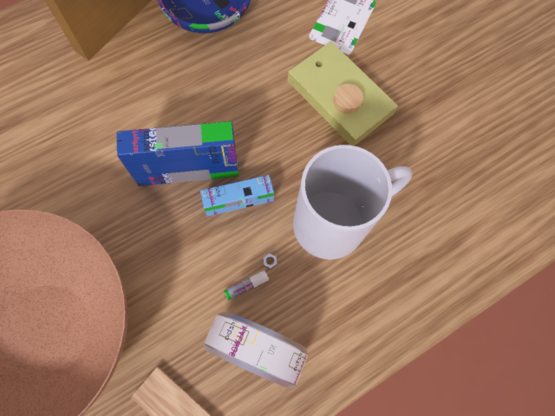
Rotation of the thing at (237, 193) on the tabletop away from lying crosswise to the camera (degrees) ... 14
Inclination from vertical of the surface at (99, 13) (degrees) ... 0
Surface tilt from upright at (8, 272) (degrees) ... 50
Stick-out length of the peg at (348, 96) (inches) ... 0.4
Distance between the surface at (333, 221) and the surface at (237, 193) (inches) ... 4.0
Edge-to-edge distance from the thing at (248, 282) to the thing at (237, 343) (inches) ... 0.9
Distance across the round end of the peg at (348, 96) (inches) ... 1.2
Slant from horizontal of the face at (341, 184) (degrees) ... 90
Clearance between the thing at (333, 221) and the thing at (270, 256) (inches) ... 1.1
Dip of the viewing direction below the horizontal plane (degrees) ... 72
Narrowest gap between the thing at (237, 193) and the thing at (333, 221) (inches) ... 1.0
